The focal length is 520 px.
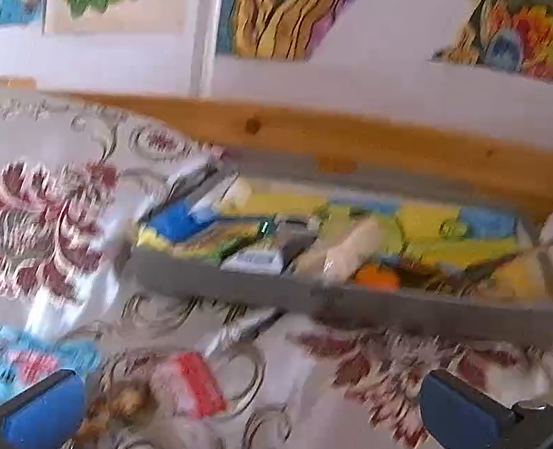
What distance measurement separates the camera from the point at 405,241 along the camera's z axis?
531 millimetres

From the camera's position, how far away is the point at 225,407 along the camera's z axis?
308 mm

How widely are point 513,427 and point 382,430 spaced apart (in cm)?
23.7

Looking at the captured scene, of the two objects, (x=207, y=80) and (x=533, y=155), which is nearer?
(x=533, y=155)

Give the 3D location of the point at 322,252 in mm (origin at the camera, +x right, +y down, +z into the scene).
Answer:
(34, 21, 383)

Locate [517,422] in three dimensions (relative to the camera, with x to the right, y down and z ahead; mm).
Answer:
(45, 36, 83)

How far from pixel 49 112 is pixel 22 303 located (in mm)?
249

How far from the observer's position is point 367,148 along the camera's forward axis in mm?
605

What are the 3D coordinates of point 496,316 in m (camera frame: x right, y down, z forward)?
(0.161, 0.066, 0.351)

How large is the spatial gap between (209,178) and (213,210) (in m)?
0.069

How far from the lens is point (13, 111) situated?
527mm

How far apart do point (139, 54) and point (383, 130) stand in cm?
38.2

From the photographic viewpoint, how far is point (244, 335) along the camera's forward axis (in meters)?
0.380

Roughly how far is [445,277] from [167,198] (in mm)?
292

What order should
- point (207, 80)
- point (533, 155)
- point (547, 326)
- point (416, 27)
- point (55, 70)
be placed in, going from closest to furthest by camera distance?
point (547, 326), point (533, 155), point (416, 27), point (207, 80), point (55, 70)

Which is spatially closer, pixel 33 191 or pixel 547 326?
pixel 547 326

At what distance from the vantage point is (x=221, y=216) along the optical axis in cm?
54.7

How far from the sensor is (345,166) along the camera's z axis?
2.022ft

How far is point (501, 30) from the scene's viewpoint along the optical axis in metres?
0.592

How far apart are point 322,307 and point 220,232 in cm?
14.5

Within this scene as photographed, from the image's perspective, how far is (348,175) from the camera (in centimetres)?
61.7

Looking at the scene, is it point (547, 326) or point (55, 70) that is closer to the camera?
point (547, 326)

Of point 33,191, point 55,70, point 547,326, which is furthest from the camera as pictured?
point 55,70
